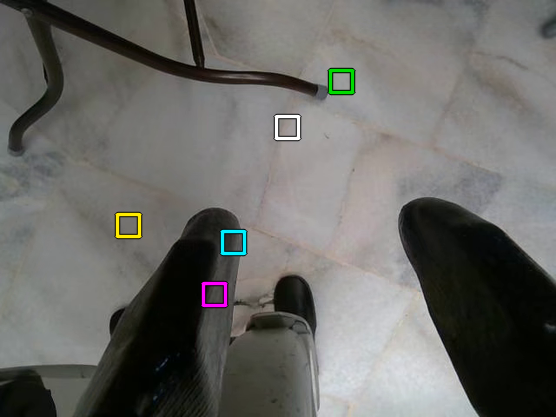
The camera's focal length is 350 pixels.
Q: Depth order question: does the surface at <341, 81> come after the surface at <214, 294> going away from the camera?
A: Yes.
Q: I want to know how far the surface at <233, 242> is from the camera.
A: About 89 millimetres.
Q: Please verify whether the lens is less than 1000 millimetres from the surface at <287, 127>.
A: Yes.
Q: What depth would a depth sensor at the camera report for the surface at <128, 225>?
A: About 671 millimetres.
